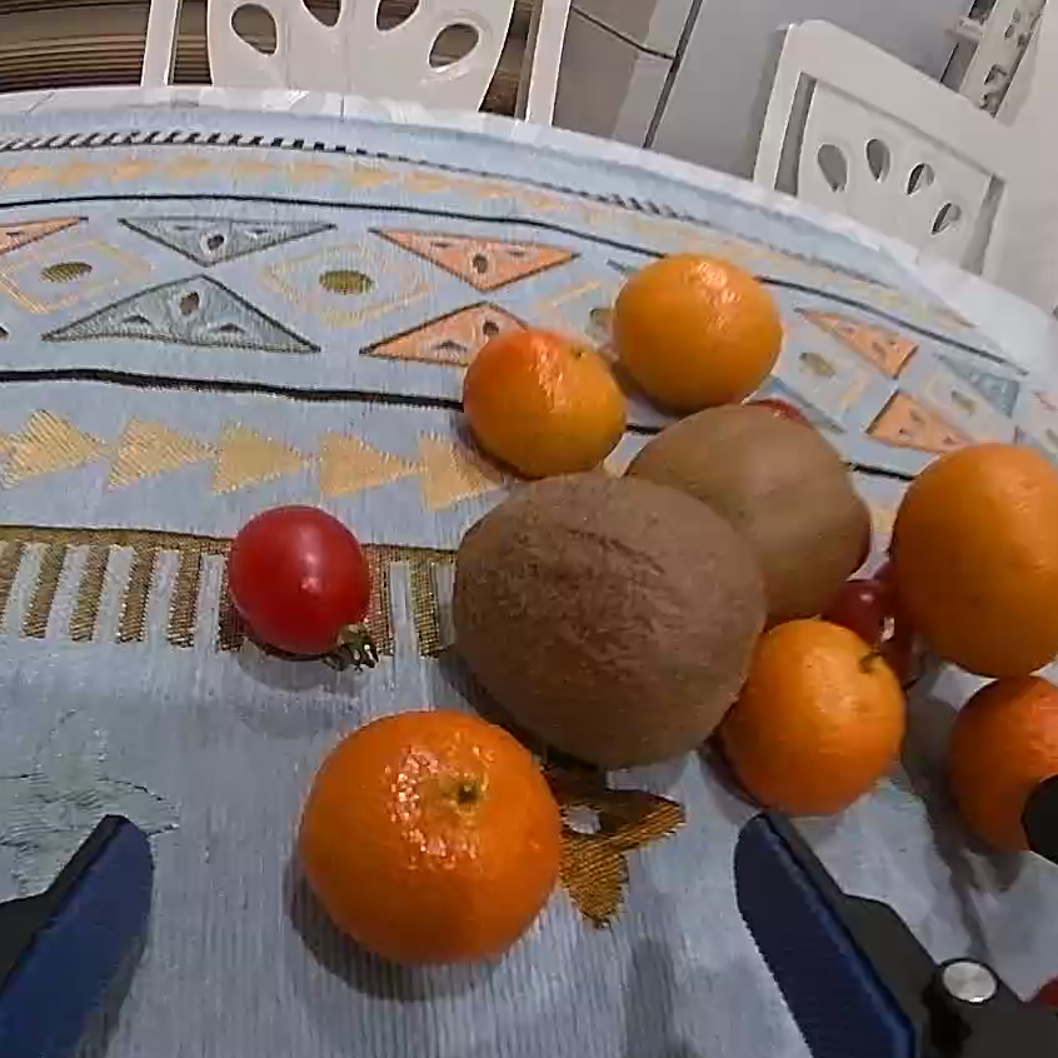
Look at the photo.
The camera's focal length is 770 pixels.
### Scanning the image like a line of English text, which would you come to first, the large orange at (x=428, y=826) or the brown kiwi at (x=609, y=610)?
the large orange

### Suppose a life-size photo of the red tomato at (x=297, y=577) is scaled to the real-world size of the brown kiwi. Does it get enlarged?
yes

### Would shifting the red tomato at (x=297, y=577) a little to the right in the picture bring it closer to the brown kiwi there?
yes

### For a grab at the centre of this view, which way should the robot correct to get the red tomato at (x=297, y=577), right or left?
left

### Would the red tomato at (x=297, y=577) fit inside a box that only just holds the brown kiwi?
yes

